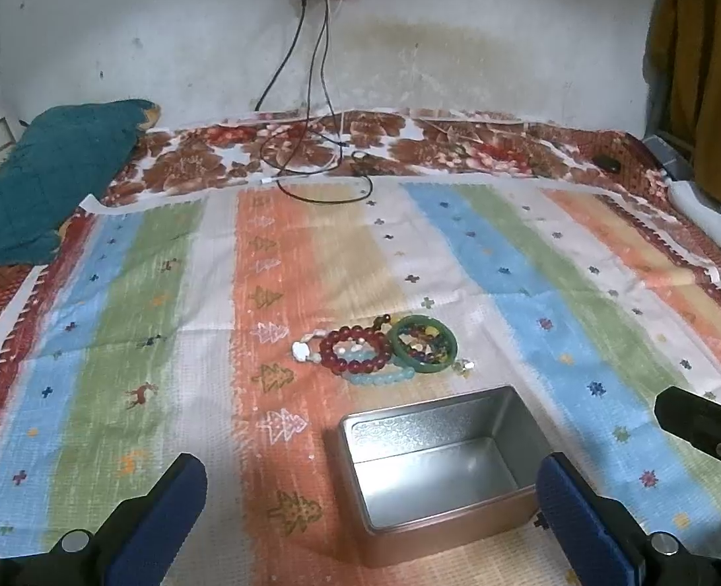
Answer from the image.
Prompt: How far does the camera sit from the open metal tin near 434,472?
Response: 297 mm.

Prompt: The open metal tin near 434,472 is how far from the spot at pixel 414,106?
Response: 1019 mm.

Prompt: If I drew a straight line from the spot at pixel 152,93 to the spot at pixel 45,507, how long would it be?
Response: 1026 mm.

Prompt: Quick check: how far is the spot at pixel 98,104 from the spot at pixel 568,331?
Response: 1189 mm.

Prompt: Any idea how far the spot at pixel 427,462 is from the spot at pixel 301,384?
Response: 137 mm.

